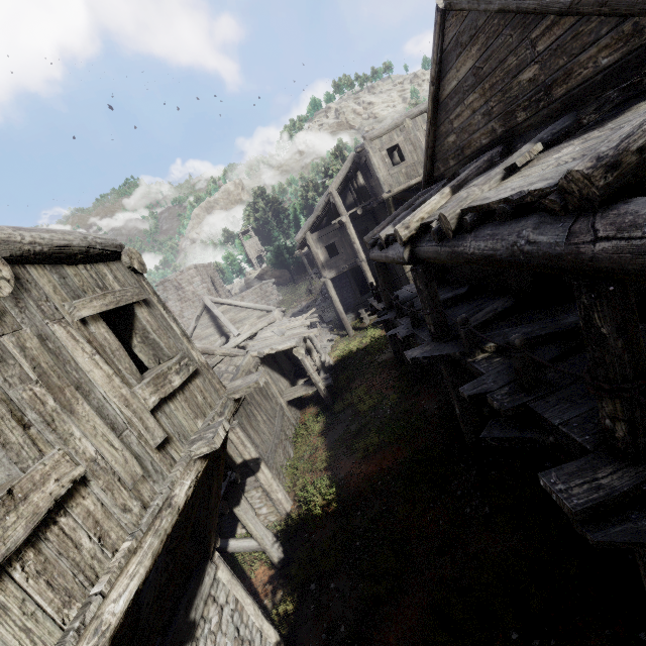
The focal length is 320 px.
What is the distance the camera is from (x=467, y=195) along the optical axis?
480 cm

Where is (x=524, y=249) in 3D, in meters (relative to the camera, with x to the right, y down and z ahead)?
(2.11, -0.77, 3.38)

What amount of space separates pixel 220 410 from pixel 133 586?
2.54 metres

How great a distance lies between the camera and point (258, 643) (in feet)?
21.2

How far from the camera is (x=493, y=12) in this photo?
528 cm

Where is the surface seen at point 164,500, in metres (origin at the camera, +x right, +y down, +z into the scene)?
(-1.54, 1.71, 3.12)

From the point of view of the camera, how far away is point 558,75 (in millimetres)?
4734

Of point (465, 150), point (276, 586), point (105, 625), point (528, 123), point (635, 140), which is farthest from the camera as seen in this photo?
point (276, 586)

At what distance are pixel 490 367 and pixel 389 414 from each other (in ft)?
23.5

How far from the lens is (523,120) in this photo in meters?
5.74

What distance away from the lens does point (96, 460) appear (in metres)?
2.78

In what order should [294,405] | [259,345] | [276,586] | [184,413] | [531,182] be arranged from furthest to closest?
[294,405] → [259,345] → [276,586] → [184,413] → [531,182]

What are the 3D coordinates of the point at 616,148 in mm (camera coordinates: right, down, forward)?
(2332, -1385, 2568)

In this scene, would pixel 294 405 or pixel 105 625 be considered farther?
pixel 294 405

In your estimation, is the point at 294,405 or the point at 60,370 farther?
the point at 294,405

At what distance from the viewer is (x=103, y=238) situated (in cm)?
445

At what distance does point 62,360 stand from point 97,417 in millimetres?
622

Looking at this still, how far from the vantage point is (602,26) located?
3936 millimetres

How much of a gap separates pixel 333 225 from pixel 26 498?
2106 centimetres

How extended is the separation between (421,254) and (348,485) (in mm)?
7605

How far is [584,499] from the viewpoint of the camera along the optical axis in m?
2.94

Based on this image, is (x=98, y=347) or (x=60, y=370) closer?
(x=60, y=370)

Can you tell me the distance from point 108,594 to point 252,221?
78.4m
